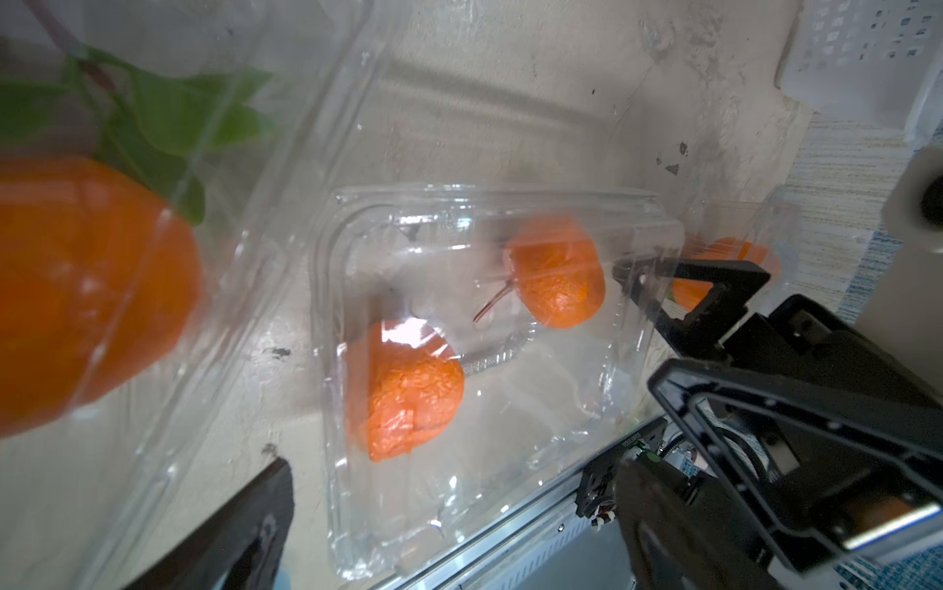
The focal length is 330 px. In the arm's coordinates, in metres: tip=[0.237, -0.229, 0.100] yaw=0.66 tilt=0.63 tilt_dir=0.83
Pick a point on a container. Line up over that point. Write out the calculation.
Container: pixel (417, 254)
Going straight down, the gripper lands at: (388, 385)
Offset right in the picture ~ 0.031 m
Offset up in the picture ~ 0.038 m
Picture right, in the arm's axes = (cos(yaw), sin(yaw)) = (cos(0.66), sin(0.66)) = (0.790, 0.613)
Picture up, in the arm's axes = (-sin(yaw), cos(yaw)) = (-0.613, 0.790)
Move = offset right * picture right + offset up * picture up = 0.031 * (0.790, 0.613) + 0.038 * (-0.613, 0.790) = (0.001, 0.049) m
Goal = tip + move = (0.237, -0.229) + (0.001, 0.049) = (0.238, -0.180) m
Distance to move = sqrt(0.001**2 + 0.049**2) = 0.049 m
Already lined up (within 0.02 m)? 0.049 >= 0.02, so no
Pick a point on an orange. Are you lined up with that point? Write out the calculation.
Orange: pixel (410, 373)
Going straight down, the gripper lands at: (388, 385)
Offset right in the picture ~ 0.010 m
Offset up in the picture ~ 0.000 m
Picture right, in the arm's axes = (cos(yaw), sin(yaw)) = (cos(0.66), sin(0.66)) = (0.790, 0.613)
Picture up, in the arm's axes = (-sin(yaw), cos(yaw)) = (-0.613, 0.790)
Move = offset right * picture right + offset up * picture up = 0.010 * (0.790, 0.613) + 0.000 * (-0.613, 0.790) = (0.008, 0.006) m
Goal = tip + move = (0.237, -0.229) + (0.008, 0.006) = (0.245, -0.223) m
Distance to move = sqrt(0.008**2 + 0.006**2) = 0.010 m
Lined up (within 0.02 m)? 0.010 < 0.02, so yes
